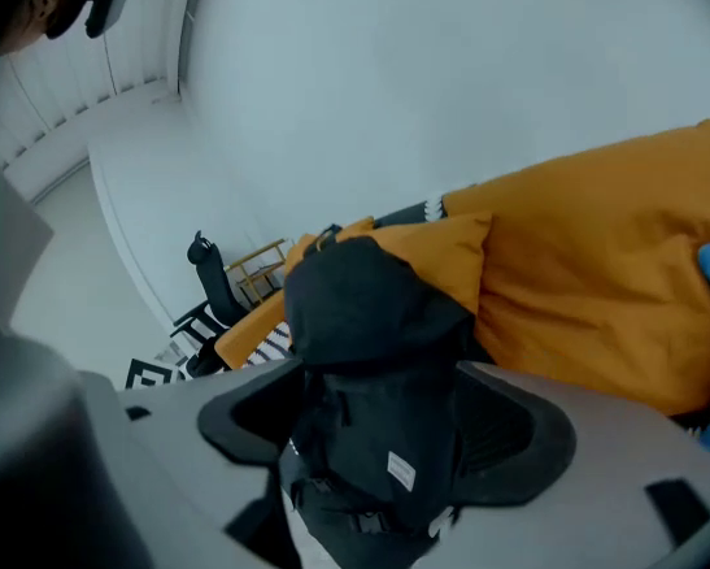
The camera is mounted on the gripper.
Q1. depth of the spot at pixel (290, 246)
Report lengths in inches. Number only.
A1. 46.5

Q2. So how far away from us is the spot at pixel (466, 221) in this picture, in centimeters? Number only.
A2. 23.5

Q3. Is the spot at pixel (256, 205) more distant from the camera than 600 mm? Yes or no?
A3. Yes.

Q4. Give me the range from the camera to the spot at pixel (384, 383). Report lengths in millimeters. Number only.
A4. 249

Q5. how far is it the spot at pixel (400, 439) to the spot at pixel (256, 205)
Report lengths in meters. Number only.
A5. 1.389

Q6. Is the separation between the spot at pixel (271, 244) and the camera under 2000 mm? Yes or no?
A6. Yes.

